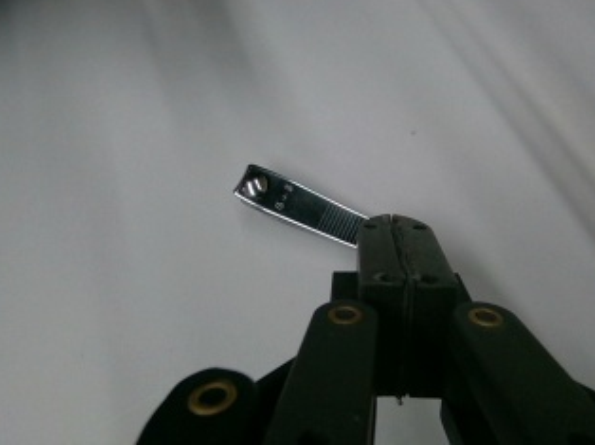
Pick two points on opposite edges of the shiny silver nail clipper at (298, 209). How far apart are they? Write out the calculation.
True span: about 1.2 cm
Edges: (292, 223), (308, 189)
Span in the image = sqrt((308 - 292)^2 + (223 - 189)^2) = 38 px
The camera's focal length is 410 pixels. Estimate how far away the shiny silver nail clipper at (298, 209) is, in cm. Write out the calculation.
Depth = focal length * true span / span in the image = 410 * 1.2 / 38 = 12.9 cm
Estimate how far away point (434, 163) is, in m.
0.129
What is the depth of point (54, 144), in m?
0.173
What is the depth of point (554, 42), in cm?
13.3
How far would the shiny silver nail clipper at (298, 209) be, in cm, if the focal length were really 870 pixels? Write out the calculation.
Depth = focal length * true span / span in the image = 870 * 1.2 / 38 = 27.5 cm
